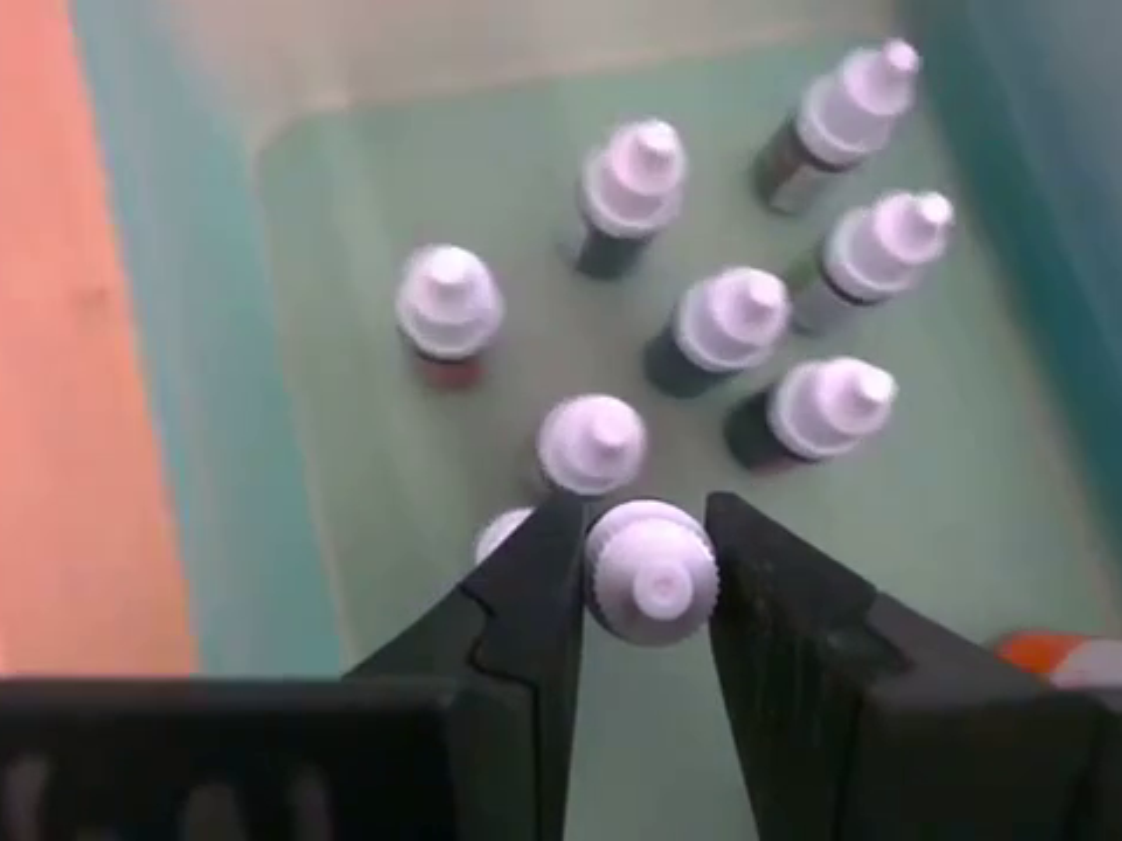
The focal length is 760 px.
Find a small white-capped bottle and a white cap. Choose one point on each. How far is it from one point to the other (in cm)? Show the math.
Small white-capped bottle: pixel (648, 552), depth ≈ 8.8 cm
White cap: pixel (452, 311), depth ≈ 12.5 cm
Difference across the image ≈ 4.3 cm
Depth difference = 12.5 − 8.8 = 3.7 cm
Distance = √(difference across the image² + depth difference²) = √(4.3² + 3.7²) = 5.7 cm
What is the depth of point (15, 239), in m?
0.15
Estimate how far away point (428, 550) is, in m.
0.15
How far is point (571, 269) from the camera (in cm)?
17.1
